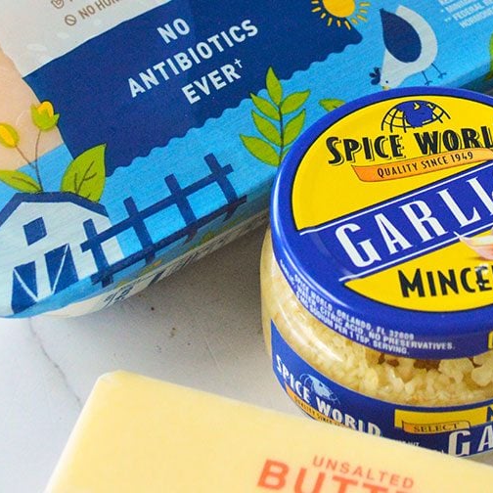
I need the actual distance from the jar of minced garlic at (428, 270) to the yellow circular label at (433, 202), not the on-screen one. Measure in millimetres. Answer in a sentence.
Answer: The distance of the jar of minced garlic at (428, 270) from the yellow circular label at (433, 202) is about 17 mm.
Tell me how far into the scene the jar side label at (429, 420) sits, measured from the camera. Measure in millimetres. Answer in a sentence.
Answer: The picture puts the jar side label at (429, 420) at a depth of 281 mm.
Say whether the jar of minced garlic at (428, 270) sits closer to the lens than the point at (243, 22) does.
Answer: Yes
Determine whether the point at (352, 26) is positioned farther from the camera than the yellow circular label at (433, 202).
Answer: Yes
Tell me the distance from the viewpoint to the point at (84, 214). Measure in millimetres. Answer in a sentence.
Answer: The distance between the camera and the point at (84, 214) comes out to 303 mm.
